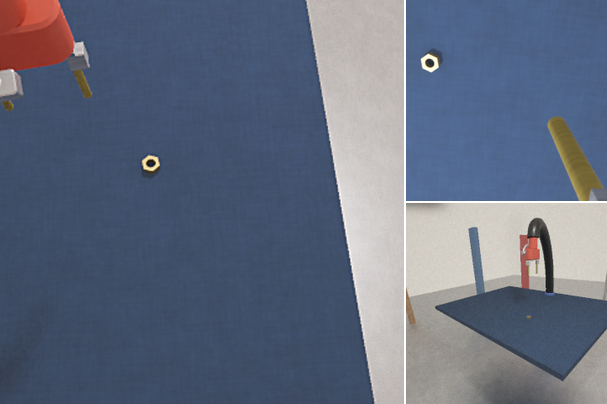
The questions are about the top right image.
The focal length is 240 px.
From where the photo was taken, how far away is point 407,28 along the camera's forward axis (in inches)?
14.65

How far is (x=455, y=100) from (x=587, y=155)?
271 millimetres

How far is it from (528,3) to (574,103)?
0.184 meters

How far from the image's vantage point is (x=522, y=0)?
1.177ft

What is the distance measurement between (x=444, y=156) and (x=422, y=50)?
0.211 metres

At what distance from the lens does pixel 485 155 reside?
468 millimetres

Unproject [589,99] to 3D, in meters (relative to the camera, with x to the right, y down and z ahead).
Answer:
(0.143, -0.002, 0.423)

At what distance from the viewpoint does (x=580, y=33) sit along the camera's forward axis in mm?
379

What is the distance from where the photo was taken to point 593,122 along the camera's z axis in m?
0.441

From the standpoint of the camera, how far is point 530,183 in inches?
19.48

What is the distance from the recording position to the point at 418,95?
418 millimetres

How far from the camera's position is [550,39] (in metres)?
0.382

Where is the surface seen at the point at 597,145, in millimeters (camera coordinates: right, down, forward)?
(170, 84, 460)

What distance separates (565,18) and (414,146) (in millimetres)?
355

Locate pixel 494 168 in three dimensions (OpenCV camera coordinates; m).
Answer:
(-0.024, 0.136, 0.480)

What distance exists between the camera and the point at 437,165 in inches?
18.78
